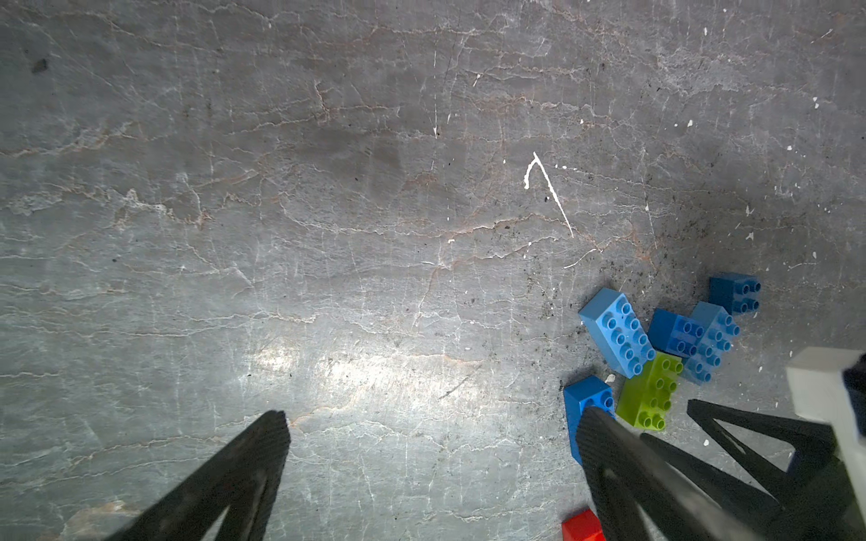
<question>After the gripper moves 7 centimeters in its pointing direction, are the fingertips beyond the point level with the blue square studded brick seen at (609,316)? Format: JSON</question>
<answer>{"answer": false}</answer>
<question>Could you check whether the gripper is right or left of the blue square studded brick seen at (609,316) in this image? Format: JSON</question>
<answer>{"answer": "left"}</answer>
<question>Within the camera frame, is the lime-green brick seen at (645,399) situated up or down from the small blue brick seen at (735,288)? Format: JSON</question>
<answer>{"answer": "down"}</answer>
